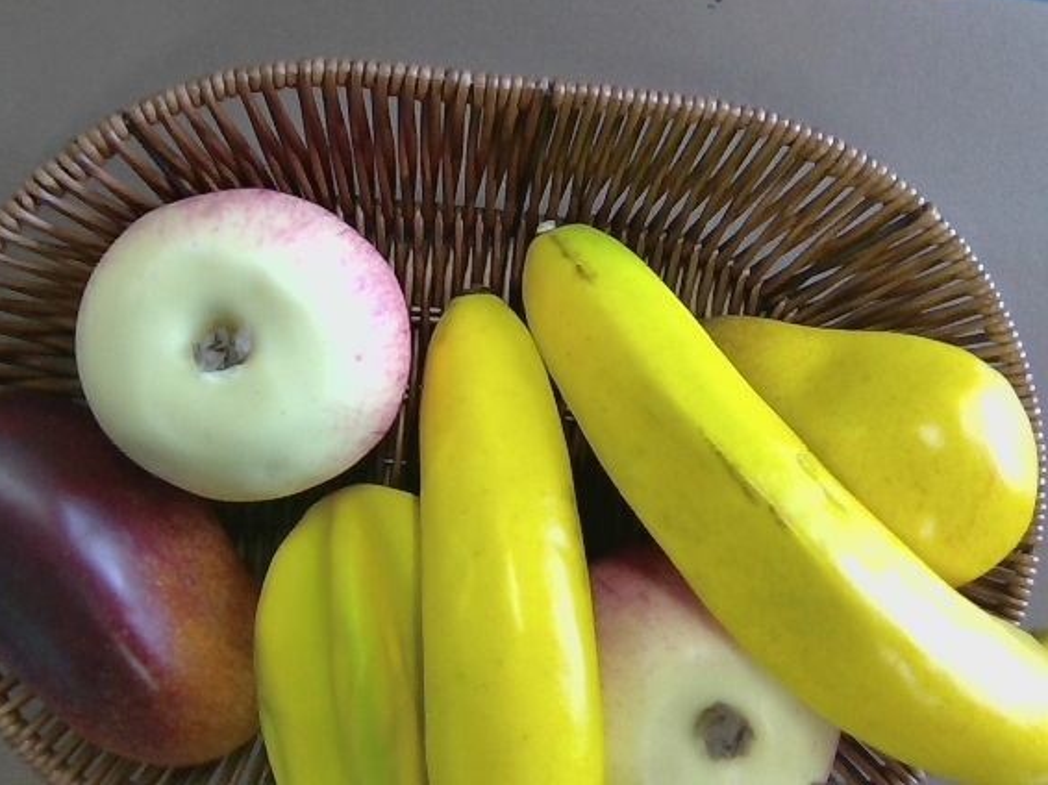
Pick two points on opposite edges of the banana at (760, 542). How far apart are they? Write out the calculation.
Real size ≈ 4.2 cm
Edge pixels: (703, 601), (828, 472)
Size in the image = sqrt((828 - 703)^2 + (601 - 472)^2) = 180 px
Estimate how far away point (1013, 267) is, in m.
0.278
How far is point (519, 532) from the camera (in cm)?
19.6
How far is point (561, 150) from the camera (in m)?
0.238
